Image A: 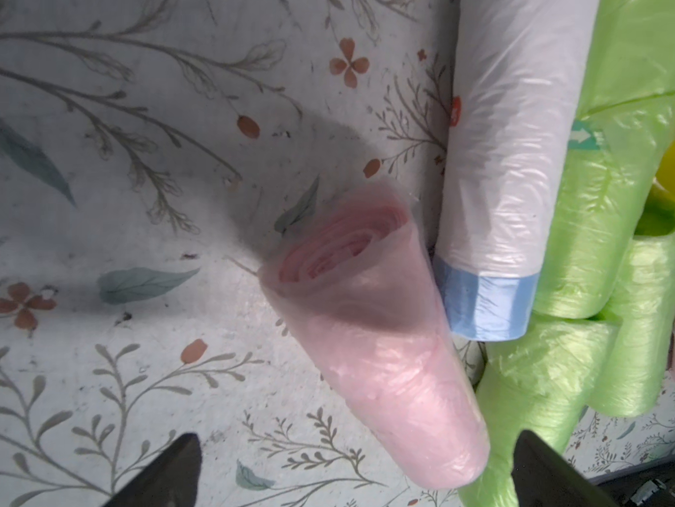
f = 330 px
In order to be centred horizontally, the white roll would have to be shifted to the left.
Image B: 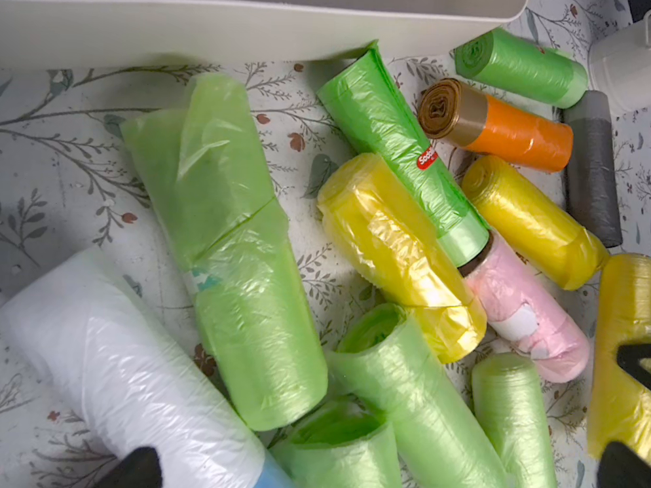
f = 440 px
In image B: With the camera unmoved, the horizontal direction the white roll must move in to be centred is right.
